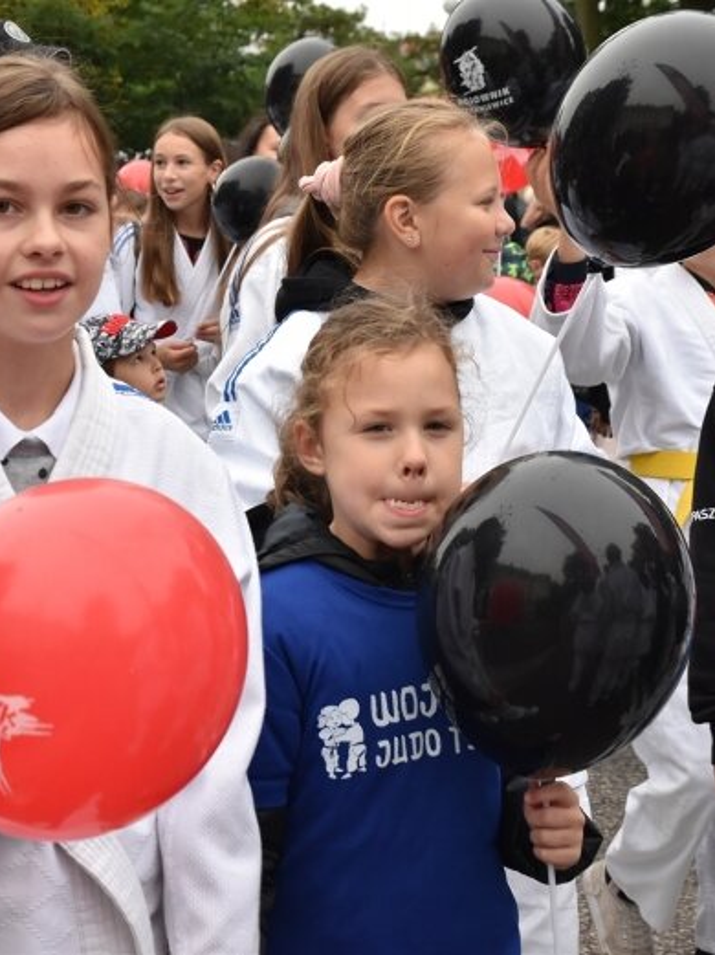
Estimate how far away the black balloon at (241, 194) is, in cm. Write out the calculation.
Edges: (266, 156), (231, 242)
Physical size ~ 37.1 cm
Size in the image = sqrt((266 - 231)**2 + (242 - 156)**2) = 93 px
Focal length ~ 1830 px
Distance from the camera = focal length * physical size / size in the image = 1830 * 37.1 / 93 = 730.0 cm
